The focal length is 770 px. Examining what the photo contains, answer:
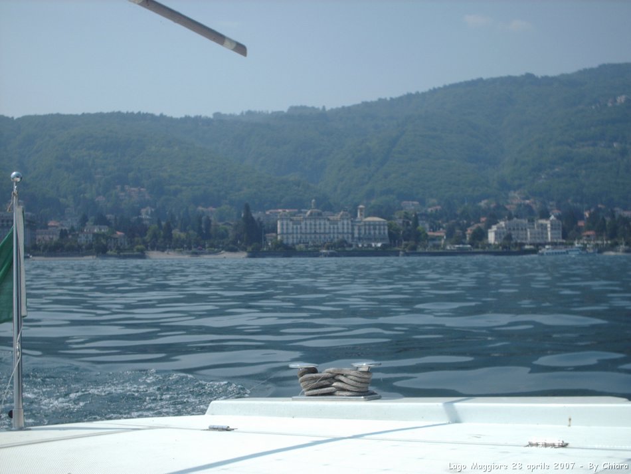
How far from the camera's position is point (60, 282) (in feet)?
159

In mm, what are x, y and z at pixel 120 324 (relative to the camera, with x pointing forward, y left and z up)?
(19938, 5079, -2267)

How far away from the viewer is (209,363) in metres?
13.0

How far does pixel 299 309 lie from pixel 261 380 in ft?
41.2

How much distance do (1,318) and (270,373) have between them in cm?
624

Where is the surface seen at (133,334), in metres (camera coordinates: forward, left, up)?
(17.41, 4.15, -2.22)

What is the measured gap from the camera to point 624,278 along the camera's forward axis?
46.1 m

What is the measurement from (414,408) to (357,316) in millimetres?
15350

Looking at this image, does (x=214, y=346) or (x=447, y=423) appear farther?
(x=214, y=346)

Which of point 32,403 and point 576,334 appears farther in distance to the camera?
point 576,334

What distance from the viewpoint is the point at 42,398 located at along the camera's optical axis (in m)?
10.3

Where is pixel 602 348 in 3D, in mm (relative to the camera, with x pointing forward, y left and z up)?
(14125, -5302, -2060)

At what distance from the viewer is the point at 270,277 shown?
175 ft

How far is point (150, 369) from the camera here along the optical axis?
12227 millimetres

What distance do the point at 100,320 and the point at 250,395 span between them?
11.6 meters

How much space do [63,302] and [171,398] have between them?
20.0 metres

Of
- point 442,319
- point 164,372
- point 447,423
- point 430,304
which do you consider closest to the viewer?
point 447,423

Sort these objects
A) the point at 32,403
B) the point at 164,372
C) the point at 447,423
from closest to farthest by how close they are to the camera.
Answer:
the point at 447,423 → the point at 32,403 → the point at 164,372

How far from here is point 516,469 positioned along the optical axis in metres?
4.03

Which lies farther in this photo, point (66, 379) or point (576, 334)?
point (576, 334)

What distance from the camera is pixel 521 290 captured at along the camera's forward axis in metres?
33.7

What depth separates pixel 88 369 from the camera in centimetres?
1248

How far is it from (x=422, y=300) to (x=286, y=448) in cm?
2320
